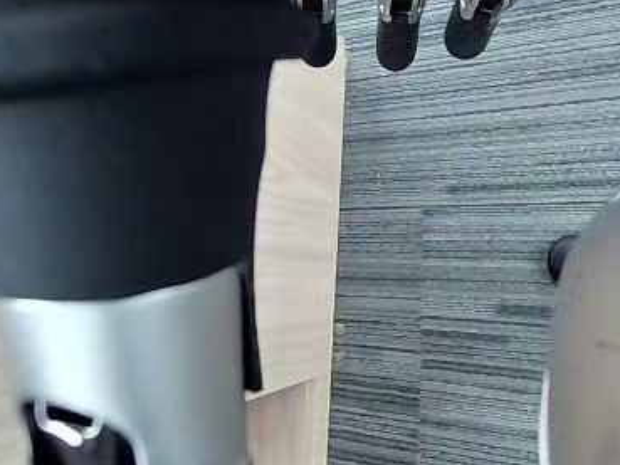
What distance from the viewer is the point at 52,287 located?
50mm

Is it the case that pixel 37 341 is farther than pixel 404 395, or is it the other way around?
pixel 404 395

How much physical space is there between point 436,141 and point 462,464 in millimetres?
381

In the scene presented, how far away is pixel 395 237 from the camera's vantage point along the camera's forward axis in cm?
64.9

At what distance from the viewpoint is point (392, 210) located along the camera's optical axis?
0.65 metres

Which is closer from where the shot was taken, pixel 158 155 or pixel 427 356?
pixel 158 155

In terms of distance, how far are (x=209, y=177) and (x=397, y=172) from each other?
0.62 m

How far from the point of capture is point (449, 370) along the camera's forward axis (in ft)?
1.99

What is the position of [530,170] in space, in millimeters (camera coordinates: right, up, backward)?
(258, 73, -580)

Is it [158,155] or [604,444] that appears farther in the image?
[604,444]

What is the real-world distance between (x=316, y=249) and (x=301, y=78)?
207 millimetres

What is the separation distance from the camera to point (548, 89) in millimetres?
577

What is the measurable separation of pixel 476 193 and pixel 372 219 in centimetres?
13.7

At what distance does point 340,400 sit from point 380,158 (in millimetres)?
318

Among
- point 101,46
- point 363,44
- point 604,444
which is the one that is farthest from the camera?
point 363,44

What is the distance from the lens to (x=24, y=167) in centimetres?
4.6

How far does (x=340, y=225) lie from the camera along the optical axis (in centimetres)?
68.5

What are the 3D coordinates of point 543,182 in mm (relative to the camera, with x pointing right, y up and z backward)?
(270, 58, -572)

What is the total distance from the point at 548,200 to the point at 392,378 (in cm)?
28.4

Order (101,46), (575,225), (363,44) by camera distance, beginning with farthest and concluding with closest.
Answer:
(363,44), (575,225), (101,46)

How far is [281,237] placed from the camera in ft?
1.77

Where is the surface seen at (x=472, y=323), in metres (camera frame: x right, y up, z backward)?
(0.191, -0.106, -0.597)

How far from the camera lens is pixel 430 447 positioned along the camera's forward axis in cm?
60.7
